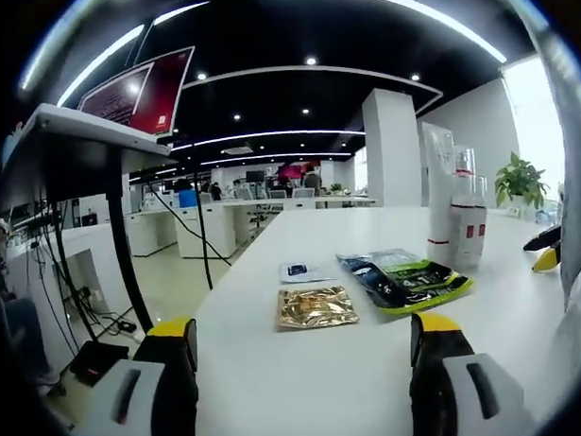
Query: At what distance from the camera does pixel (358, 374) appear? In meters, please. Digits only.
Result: 0.079
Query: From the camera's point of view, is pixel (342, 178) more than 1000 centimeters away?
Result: No.
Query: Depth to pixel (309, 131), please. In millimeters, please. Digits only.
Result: 4149
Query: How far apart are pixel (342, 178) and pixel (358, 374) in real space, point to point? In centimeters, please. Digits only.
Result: 490.9
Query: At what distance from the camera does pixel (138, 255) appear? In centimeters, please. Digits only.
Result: 239.5
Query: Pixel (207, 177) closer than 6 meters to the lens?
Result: Yes.
